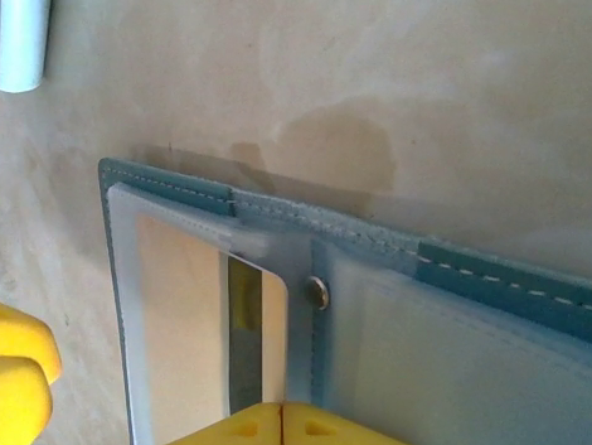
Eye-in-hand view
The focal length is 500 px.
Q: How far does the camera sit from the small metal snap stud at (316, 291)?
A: 8.7 centimetres.
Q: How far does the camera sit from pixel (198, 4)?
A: 10.4 centimetres.
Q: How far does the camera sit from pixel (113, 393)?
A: 18.2 centimetres.
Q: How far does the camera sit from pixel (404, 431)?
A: 7.9 centimetres.
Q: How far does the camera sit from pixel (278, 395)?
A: 9.2 centimetres.
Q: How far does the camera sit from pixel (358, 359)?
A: 8.3 centimetres.
